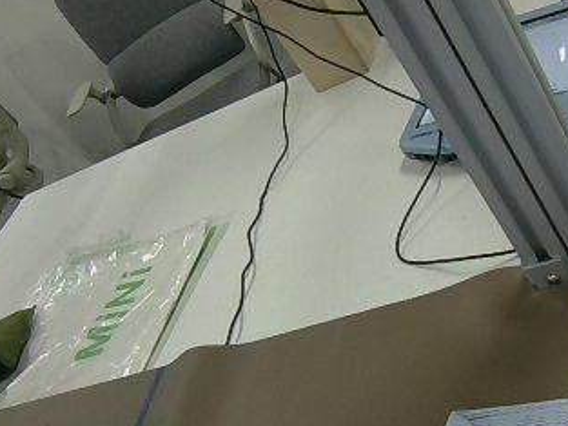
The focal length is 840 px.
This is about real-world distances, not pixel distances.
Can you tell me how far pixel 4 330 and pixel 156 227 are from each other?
250 mm

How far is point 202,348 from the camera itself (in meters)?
0.745

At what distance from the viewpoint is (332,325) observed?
662 mm

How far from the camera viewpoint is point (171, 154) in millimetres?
1427

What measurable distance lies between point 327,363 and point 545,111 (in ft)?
0.875

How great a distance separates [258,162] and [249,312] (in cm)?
32.1

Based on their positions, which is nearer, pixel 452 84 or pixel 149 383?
pixel 452 84

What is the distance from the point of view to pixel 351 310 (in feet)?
2.770

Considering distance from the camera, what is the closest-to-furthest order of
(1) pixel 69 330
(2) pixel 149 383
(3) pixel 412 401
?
(3) pixel 412 401, (2) pixel 149 383, (1) pixel 69 330

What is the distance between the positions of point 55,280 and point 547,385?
3.184ft

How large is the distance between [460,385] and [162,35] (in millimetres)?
2072

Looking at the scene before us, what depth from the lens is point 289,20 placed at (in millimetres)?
1197

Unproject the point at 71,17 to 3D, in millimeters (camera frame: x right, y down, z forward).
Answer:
(-592, -550, 2519)

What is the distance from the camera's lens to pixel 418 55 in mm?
459

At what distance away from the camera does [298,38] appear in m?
1.212

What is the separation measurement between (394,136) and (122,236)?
472mm

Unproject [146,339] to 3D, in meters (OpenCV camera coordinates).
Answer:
(-0.165, 0.154, 1.033)

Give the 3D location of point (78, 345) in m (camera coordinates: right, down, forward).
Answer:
(-0.265, 0.173, 1.122)

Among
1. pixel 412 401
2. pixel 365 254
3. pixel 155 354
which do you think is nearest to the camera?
pixel 412 401

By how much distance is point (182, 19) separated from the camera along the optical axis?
2.444m

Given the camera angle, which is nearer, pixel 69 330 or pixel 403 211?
pixel 403 211

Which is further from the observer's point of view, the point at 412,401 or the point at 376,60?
the point at 376,60

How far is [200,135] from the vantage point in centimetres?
141.2
